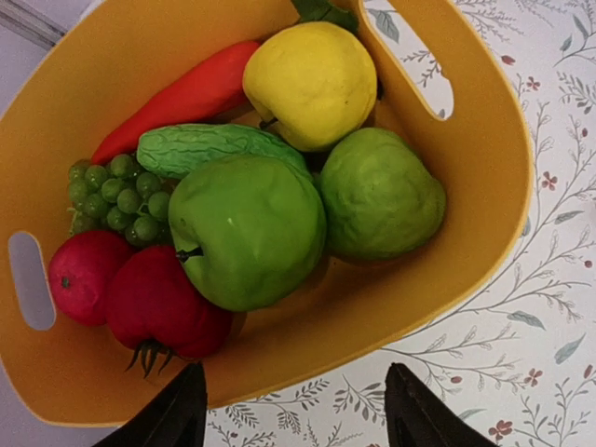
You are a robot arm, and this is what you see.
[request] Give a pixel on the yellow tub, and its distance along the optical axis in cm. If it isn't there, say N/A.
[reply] (484, 205), 11 cm
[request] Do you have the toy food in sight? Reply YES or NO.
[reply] YES
